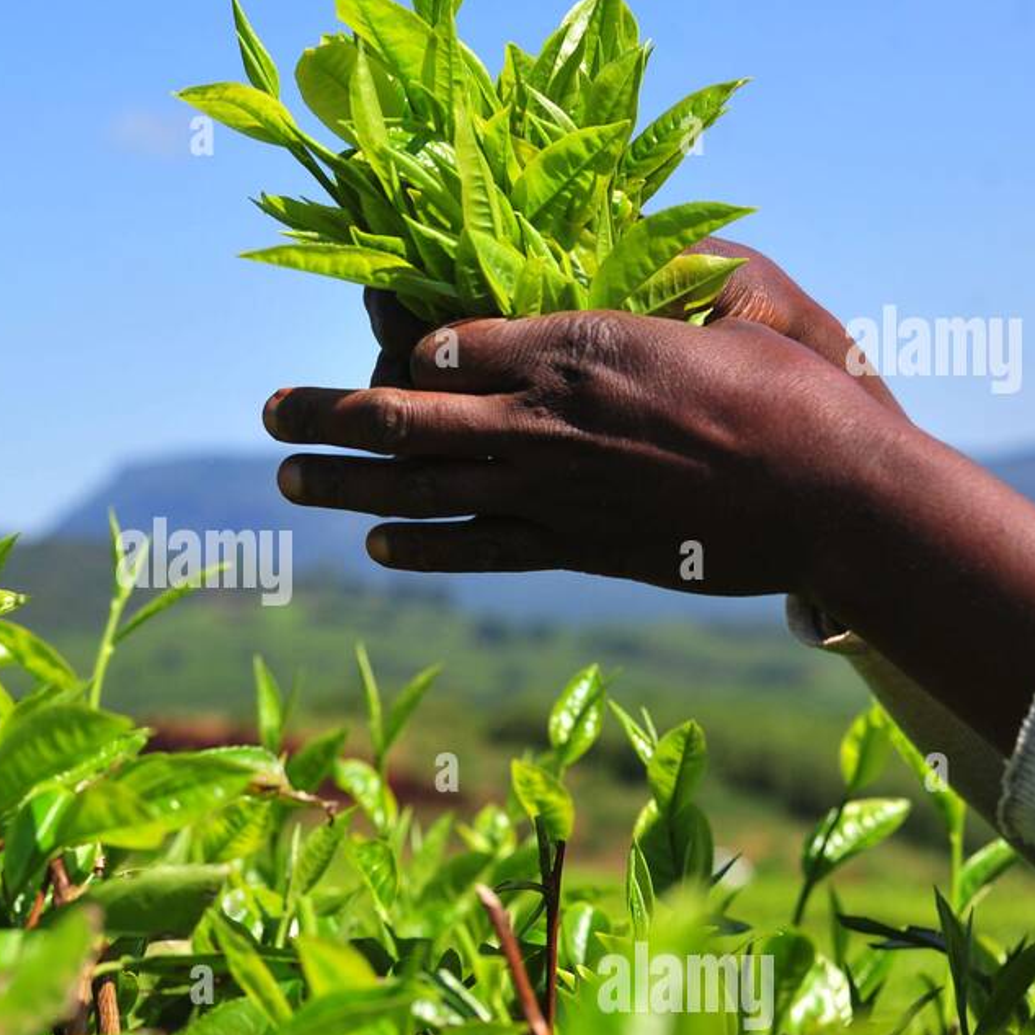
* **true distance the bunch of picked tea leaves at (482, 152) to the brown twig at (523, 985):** 266 millimetres.
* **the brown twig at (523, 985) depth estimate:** 577 millimetres.
